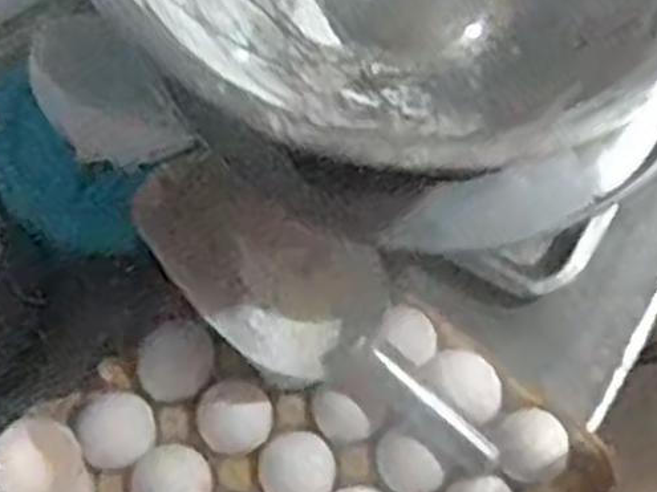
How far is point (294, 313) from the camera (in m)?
0.564
